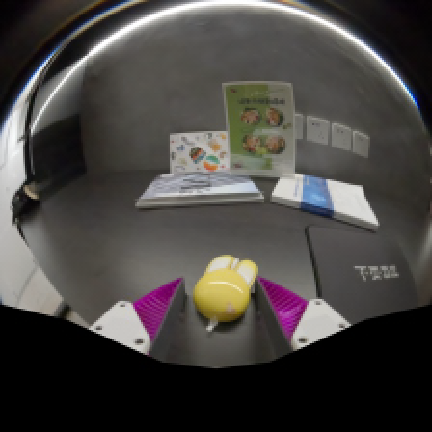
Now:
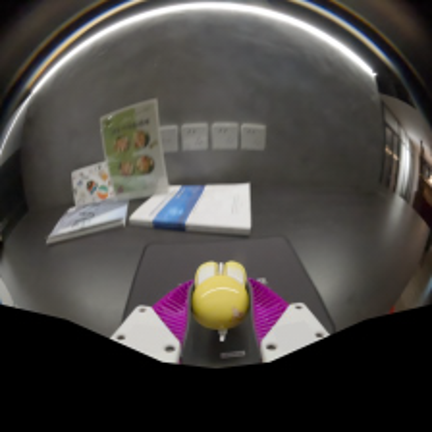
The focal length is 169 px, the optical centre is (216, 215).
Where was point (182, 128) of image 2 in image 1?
[307, 118]
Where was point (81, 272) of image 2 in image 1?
[226, 250]
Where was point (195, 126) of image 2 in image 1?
[319, 120]
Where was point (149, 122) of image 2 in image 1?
[284, 103]
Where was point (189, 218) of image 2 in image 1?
[335, 207]
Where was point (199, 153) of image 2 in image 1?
[320, 146]
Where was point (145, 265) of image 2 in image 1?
[316, 246]
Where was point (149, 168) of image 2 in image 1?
[279, 149]
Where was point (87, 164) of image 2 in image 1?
[192, 130]
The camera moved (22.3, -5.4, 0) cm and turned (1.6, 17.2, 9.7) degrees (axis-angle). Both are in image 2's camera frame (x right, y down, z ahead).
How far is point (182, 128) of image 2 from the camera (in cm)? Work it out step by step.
In image 1: (307, 118)
Lens distortion: too large to triangulate
Estimated depth ≈ 50.7 cm
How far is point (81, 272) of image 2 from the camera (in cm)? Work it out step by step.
In image 1: (226, 250)
Lens distortion: too large to triangulate
Estimated depth ≈ 24.1 cm
